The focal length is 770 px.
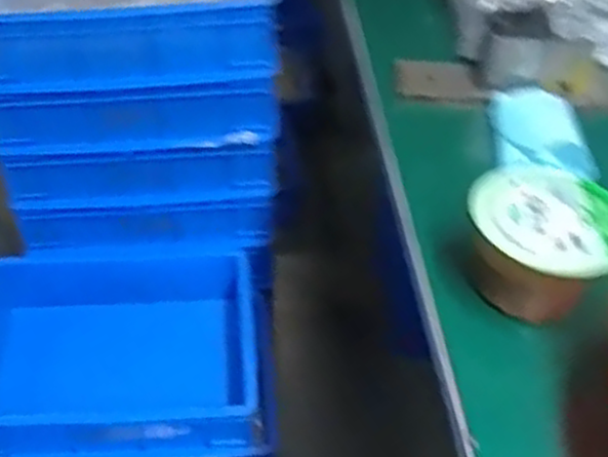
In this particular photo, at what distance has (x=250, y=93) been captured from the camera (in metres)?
1.023

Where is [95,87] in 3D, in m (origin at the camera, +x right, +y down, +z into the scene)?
(-0.276, -0.185, 0.991)

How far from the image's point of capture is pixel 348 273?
5.273 ft

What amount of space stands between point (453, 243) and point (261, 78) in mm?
492

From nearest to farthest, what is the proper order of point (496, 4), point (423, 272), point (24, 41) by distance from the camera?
point (423, 272) → point (496, 4) → point (24, 41)

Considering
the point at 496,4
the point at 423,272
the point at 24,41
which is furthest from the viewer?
the point at 24,41

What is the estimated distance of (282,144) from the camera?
1739mm

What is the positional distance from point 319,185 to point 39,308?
704mm

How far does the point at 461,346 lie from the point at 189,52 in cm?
57.0

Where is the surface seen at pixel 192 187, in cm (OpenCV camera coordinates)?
(-16.7, -6.0, 111.9)

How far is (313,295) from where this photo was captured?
5.370 feet

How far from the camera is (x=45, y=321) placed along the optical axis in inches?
48.61

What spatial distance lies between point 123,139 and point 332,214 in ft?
2.273

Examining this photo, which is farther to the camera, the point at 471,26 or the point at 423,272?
the point at 471,26

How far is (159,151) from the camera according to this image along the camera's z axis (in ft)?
3.457

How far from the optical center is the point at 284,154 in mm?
1742

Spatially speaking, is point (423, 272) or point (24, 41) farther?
point (24, 41)

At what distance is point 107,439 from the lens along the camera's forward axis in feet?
3.435

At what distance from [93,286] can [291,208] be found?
0.623 meters

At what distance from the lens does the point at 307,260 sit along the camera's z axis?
1.667 m

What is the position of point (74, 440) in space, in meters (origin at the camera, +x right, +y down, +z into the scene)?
(-0.321, 0.294, 1.038)

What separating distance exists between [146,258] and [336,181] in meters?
0.594
